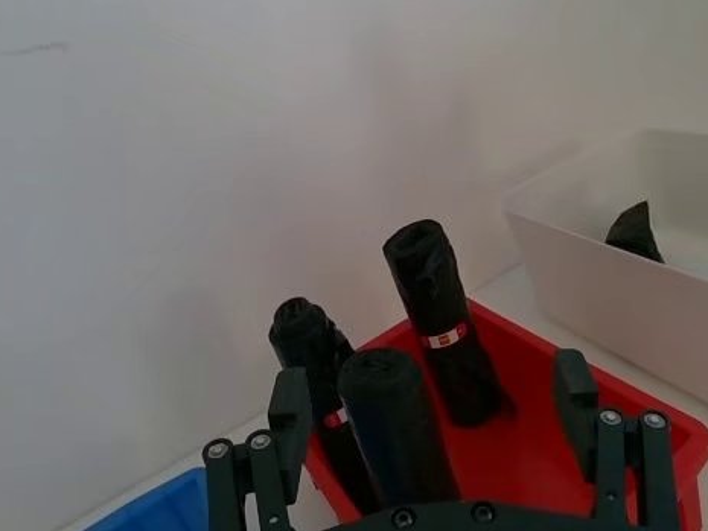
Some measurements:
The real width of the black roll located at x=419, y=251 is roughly 3.8 centimeters.
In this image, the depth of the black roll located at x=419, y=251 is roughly 39.2 centimeters.
